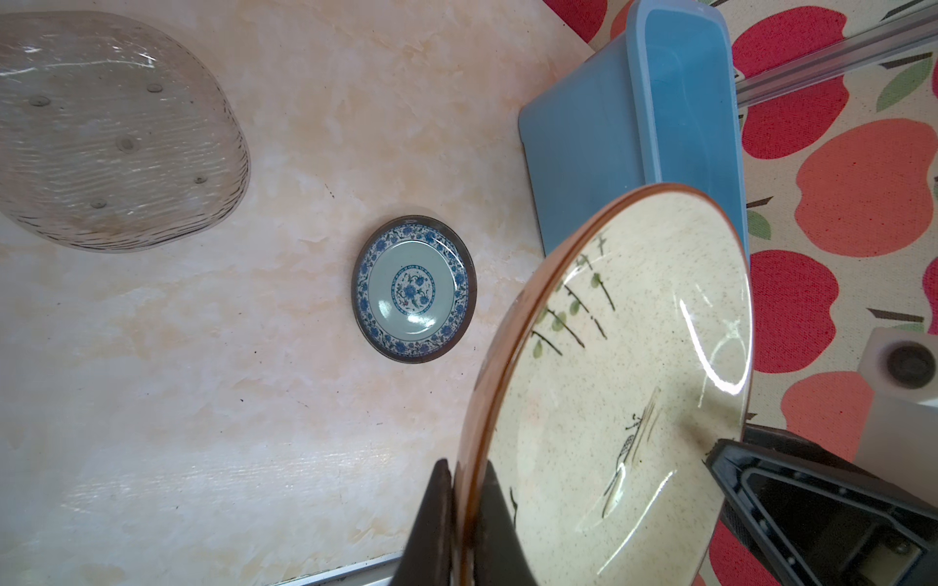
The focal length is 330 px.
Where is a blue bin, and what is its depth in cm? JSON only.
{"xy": [636, 123], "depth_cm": 32.0}
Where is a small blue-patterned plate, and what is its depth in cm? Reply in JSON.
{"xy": [415, 271], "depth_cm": 37.2}
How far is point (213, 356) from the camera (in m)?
0.27
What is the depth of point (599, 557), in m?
0.15
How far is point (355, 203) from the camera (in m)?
0.34
